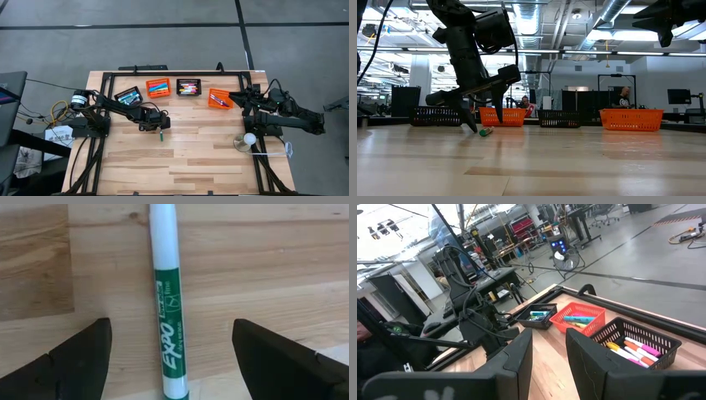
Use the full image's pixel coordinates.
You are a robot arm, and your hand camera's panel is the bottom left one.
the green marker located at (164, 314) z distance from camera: 0.10 metres
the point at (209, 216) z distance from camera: 0.10 metres
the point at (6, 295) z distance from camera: 0.08 metres
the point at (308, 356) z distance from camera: 0.08 metres
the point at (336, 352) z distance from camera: 0.16 metres
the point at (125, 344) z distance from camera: 0.10 metres
